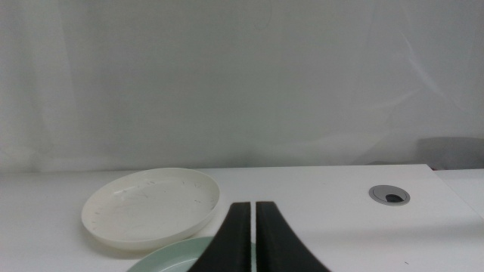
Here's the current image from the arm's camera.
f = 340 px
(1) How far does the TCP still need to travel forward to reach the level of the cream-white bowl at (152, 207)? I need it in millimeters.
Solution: Looks like 319 millimeters.
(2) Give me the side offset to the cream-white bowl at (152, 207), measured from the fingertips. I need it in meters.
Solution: Approximately 0.133 meters left.
